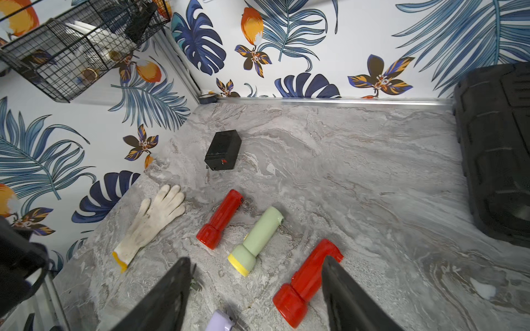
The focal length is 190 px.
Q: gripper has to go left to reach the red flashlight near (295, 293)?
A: No.
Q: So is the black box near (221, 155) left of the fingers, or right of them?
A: left
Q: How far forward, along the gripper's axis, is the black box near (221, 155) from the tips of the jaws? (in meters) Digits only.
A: 0.375
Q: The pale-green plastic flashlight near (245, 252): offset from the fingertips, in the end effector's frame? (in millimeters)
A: left 21, down 186 and forward 160
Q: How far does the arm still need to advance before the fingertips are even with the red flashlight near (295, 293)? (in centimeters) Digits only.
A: 9.7
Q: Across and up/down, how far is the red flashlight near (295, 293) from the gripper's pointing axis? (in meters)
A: right 0.054 and down 0.187
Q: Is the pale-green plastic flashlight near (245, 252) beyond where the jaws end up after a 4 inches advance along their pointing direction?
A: Yes.
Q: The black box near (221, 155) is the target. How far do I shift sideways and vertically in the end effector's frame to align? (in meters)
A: left 0.095 and down 0.113
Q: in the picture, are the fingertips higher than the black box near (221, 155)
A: No.
